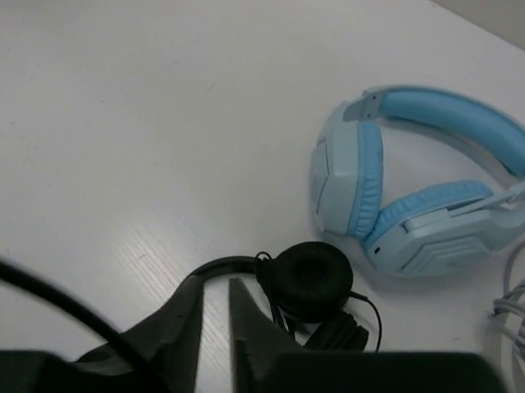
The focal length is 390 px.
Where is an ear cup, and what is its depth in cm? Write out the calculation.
Location: (366, 206)
Endpoints: (361, 238), (373, 122)
Span in the image = sqrt((373 - 361)^2 + (238 - 122)^2) = 117 px
True span ≈ 9.8 cm
Distance from the camera = focal length * true span / span in the image = 390 * 9.8 / 117 = 32.7 cm
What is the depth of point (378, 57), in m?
0.481
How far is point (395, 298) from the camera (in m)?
0.355
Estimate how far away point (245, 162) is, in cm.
42.7
